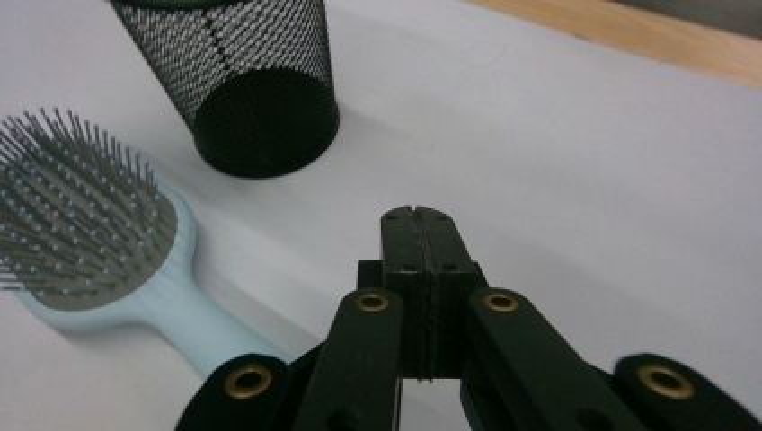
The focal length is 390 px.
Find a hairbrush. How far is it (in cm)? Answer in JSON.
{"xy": [99, 227], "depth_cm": 16.1}
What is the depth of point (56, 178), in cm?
16.4
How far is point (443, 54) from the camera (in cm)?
25.8
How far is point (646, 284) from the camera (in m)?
0.17
